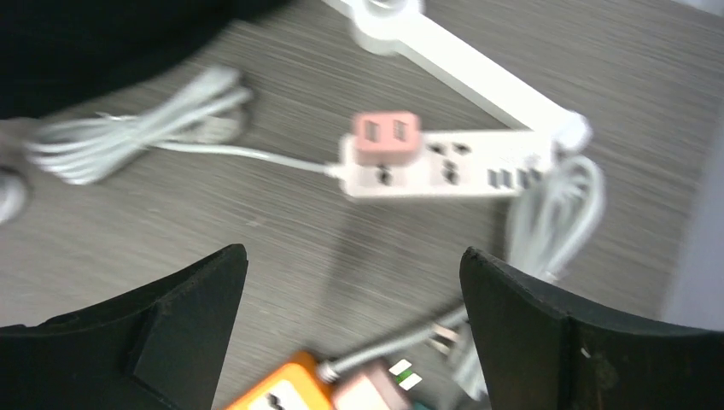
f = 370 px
Question: Someone facing the camera is told to glance toward the white power strip at (471, 164). With 12 o'clock straight ahead, should they glance nearer 3 o'clock or 9 o'clock?
Answer: 9 o'clock

Question: Which side edge of the image, left or right, would the white power strip at (471, 164) reach first if pushed sideways along the shortest route out?
Answer: right

